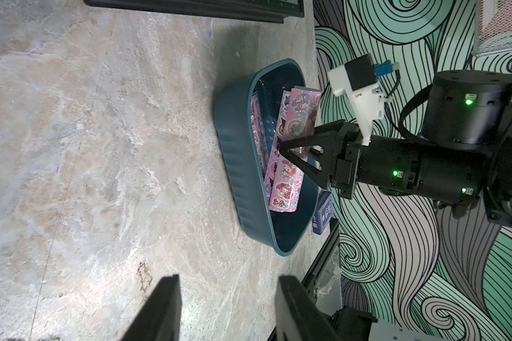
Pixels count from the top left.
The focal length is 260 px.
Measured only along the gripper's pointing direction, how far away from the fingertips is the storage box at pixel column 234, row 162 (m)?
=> I'd say 0.219 meters.
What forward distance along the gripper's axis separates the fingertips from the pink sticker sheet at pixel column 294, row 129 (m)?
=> Around 0.279 meters to go.
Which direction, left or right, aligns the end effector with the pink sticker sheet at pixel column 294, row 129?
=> I'm going with right.
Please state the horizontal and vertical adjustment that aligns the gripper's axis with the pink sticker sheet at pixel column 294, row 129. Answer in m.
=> You'd move 0.097 meters right and 0.067 meters down.
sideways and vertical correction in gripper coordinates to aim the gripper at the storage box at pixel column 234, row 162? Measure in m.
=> Go 0.007 meters right and 0.083 meters down.
